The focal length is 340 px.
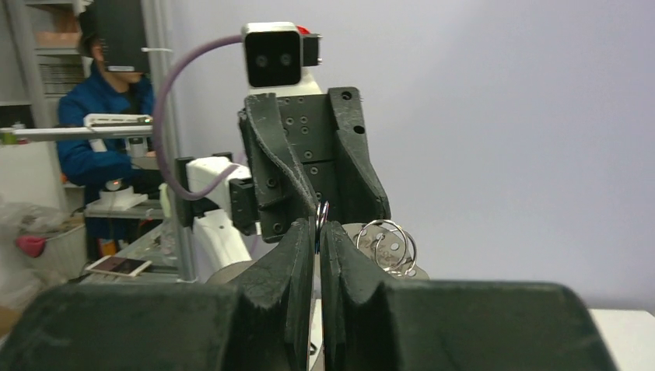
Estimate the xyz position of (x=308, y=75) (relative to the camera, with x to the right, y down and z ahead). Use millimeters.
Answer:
(-15, -87, 265)

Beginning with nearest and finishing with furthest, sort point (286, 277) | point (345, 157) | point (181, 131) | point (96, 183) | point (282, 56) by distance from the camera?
point (286, 277) → point (345, 157) → point (282, 56) → point (181, 131) → point (96, 183)

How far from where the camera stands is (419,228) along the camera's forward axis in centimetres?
72.5

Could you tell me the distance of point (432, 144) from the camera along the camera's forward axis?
0.672m

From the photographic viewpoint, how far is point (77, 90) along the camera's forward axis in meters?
1.280

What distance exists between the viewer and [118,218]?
1270mm

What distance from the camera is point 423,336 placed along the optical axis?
0.103ft

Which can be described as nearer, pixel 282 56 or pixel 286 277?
pixel 286 277

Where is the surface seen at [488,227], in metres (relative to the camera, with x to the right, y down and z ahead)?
(0.339, 0.088, 0.711)

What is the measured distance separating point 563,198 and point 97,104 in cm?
154.1

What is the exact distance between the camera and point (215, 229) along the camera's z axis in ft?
1.758

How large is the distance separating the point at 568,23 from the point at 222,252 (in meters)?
0.706

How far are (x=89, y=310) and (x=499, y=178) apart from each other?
0.746 metres

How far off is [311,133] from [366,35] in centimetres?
46.7

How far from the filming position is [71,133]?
0.767 metres

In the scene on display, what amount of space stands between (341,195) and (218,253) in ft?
1.166

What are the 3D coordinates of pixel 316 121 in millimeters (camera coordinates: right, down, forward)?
(-8, -45, 238)

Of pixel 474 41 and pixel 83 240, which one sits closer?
pixel 474 41

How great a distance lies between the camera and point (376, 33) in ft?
2.044

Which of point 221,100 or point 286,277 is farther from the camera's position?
point 221,100

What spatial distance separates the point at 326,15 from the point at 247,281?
640mm

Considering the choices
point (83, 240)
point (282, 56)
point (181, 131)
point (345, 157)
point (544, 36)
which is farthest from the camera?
point (83, 240)

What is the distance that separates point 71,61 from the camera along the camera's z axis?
248.6cm
